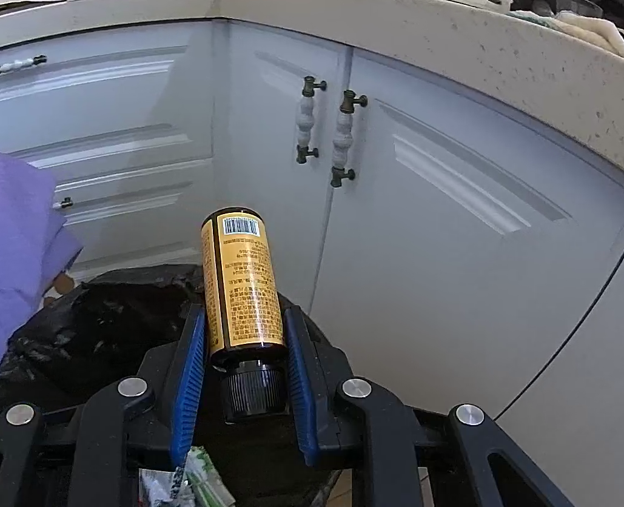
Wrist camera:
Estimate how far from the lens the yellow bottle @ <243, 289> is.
approx. 4.4 in
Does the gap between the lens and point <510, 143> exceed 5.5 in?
yes
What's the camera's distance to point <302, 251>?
approx. 24.1 in
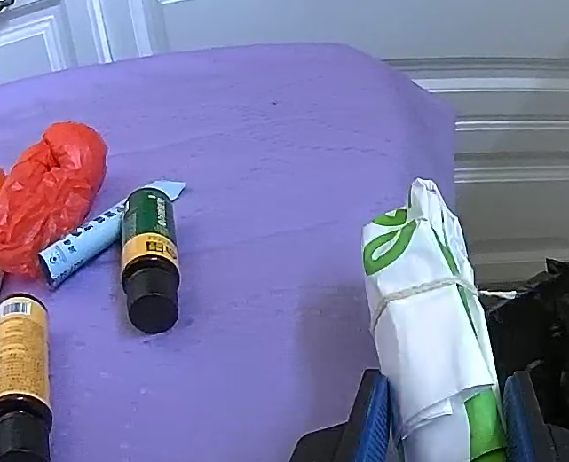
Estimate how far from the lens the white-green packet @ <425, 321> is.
approx. 4.6 in
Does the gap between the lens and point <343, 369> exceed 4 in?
yes
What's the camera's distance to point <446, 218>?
approx. 5.5 in
